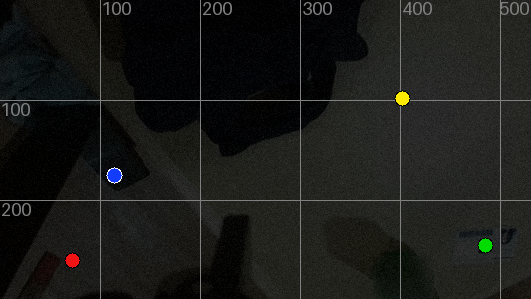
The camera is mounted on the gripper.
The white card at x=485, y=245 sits 0.70 metres from the camera.
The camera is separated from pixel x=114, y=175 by 1.05 metres.
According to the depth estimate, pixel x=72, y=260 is 1.23 metres from the camera.
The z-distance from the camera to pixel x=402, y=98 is 0.60 metres.
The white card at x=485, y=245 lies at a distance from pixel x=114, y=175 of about 0.68 metres.
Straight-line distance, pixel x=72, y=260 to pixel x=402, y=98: 0.91 metres.
